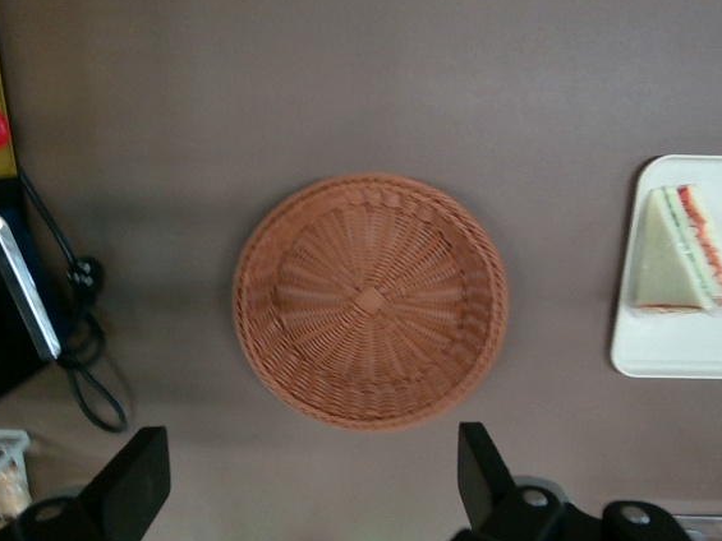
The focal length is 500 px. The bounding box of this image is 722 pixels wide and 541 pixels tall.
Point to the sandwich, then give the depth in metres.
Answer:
(686, 253), 0.514 metres

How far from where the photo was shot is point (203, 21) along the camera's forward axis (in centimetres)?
51.1

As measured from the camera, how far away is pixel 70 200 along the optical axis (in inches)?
22.34

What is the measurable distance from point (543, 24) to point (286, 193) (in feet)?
1.056

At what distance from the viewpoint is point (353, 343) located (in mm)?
586

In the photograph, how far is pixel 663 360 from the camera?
59.0 cm

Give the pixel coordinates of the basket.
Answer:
(368, 301)

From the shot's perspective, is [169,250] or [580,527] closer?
[580,527]

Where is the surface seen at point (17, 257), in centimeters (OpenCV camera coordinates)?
(-33.9, -1.3, 49.8)

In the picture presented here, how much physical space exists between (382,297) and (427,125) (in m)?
0.197

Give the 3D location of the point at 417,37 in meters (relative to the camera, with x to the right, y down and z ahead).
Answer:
(0.058, -0.241, 0.505)

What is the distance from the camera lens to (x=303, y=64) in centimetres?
51.8

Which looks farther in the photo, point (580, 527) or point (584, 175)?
point (584, 175)

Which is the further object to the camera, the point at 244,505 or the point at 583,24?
the point at 244,505

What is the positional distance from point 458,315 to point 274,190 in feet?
0.826

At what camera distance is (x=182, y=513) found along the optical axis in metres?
0.681

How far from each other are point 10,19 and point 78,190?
0.180 metres

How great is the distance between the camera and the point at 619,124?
519 mm

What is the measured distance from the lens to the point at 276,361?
0.572m
